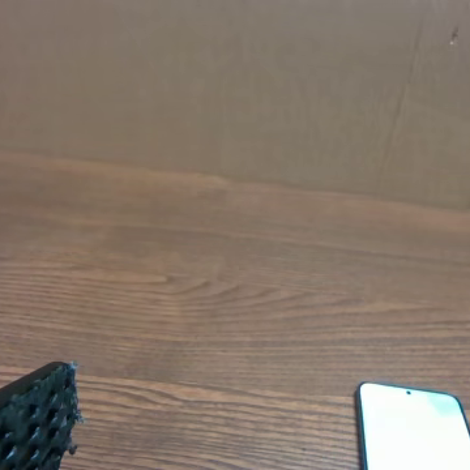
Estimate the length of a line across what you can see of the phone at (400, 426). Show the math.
Real span ≈ 7.7 cm
Opposite edges: (359, 426), (468, 426)
Span in pixels = 468 - 359 = 109 px
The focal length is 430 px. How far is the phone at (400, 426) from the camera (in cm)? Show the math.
Distance from the camera = focal length × real span / span in pixels = 430 × 7.7 / 109 = 30.4 cm
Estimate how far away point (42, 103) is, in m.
0.574
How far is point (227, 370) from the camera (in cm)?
31.3
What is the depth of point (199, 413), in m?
0.279
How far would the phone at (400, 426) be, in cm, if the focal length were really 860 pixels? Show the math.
Distance from the camera = focal length × real span / span in pixels = 860 × 7.7 / 109 = 60.8 cm
